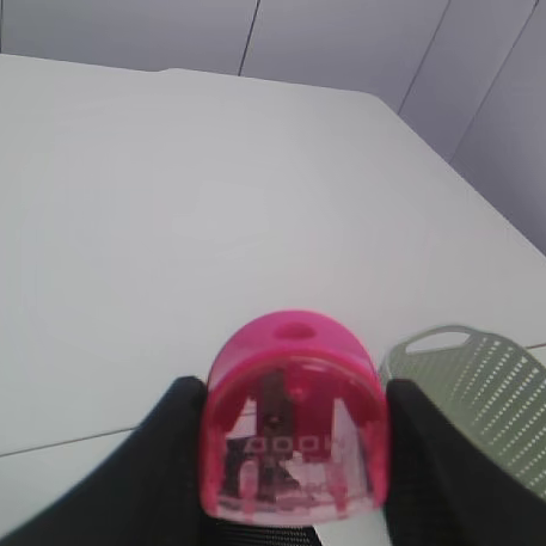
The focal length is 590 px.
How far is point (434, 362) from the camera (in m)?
0.474
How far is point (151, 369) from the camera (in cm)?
44.6
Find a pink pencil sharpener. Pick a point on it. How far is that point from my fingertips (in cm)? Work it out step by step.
Where the fingertips would meet: at (295, 421), depth ≈ 12.0 cm
Pink pencil sharpener: at (295, 454), depth ≈ 10.8 cm
Ahead = object depth − fingertip depth = 10.8 − 12.0 = -1.2 cm
Right of the fingertips ≈ 0.0 cm
Down from the fingertips ≈ 0.3 cm
Distance = √(ahead² + right² + down²) = √((-1.2)² + 0.0² + 0.3²) = 1.2 cm
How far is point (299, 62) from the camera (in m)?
1.059
